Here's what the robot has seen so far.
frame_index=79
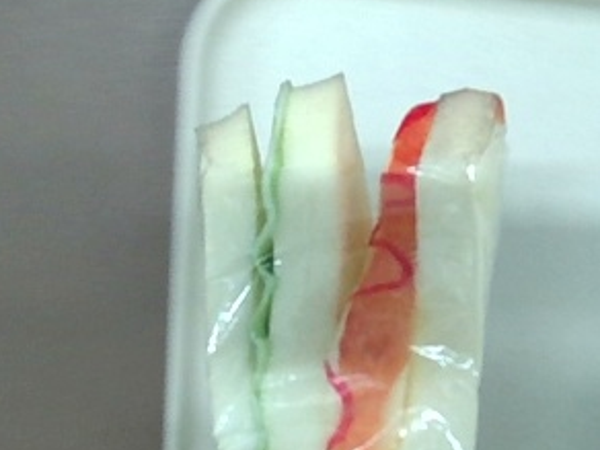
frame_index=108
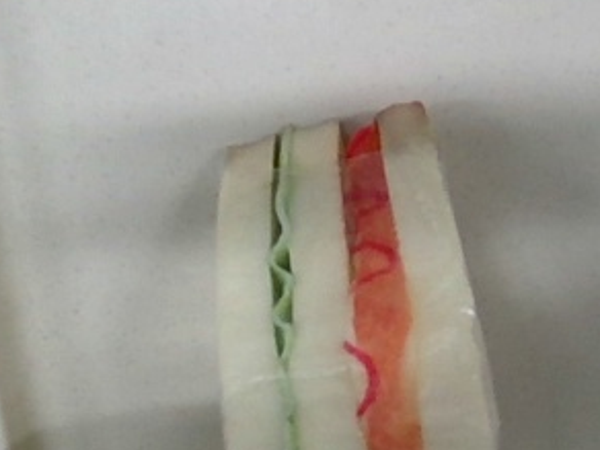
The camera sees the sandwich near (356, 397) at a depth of 14 cm.
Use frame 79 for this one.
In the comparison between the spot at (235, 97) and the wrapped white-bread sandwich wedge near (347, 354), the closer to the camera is the wrapped white-bread sandwich wedge near (347, 354).
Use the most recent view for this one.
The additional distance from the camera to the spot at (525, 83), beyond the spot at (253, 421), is 4 cm.
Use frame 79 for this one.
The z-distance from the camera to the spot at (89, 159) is 26 cm.
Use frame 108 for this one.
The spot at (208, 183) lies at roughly 19 cm from the camera.
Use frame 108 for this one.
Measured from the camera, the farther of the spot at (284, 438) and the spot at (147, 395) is the spot at (147, 395).
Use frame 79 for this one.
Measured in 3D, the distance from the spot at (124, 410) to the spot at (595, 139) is 18 cm.
